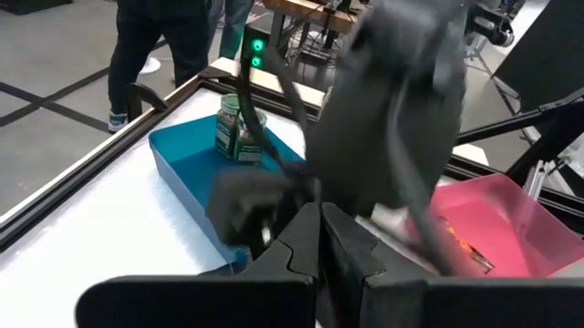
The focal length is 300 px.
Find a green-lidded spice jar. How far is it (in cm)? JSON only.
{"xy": [225, 131], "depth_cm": 50.1}
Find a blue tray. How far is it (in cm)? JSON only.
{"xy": [187, 158], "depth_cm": 51.8}
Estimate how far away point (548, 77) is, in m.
3.161
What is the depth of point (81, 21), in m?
2.687
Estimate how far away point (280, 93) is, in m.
0.727
